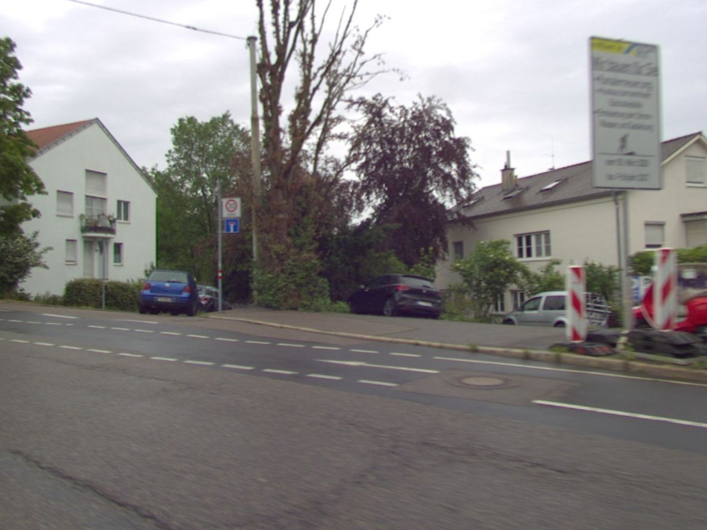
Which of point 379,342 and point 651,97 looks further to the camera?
point 379,342

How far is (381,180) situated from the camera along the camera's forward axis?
95.2 feet

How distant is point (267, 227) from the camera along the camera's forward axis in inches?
759

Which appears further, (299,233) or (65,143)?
(65,143)

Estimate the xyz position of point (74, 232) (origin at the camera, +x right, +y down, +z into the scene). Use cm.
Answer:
(-1623, -185, 3410)

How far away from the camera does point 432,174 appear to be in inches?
1139

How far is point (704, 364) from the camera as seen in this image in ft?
24.4

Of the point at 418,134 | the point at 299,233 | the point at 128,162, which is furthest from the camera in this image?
the point at 128,162

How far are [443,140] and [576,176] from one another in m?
7.20

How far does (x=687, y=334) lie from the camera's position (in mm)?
8045

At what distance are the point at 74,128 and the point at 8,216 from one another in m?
12.0

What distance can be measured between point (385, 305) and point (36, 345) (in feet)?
34.3

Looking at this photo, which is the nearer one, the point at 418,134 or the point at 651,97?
the point at 651,97

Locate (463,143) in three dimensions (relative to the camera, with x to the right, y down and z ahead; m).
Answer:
(6.27, -6.73, 33.86)

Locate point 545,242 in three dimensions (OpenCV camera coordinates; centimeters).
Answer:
(910, -107, 2837)

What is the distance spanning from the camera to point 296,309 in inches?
704

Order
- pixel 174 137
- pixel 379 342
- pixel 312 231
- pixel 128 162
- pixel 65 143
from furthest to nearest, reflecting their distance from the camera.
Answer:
pixel 174 137, pixel 128 162, pixel 65 143, pixel 312 231, pixel 379 342

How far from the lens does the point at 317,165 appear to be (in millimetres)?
19513

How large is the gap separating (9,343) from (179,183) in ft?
140

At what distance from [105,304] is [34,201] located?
7135 mm

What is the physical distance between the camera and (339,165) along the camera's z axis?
21.6m

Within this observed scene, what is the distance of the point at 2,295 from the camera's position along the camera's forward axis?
84.7ft

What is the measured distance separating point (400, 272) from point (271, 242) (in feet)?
22.3
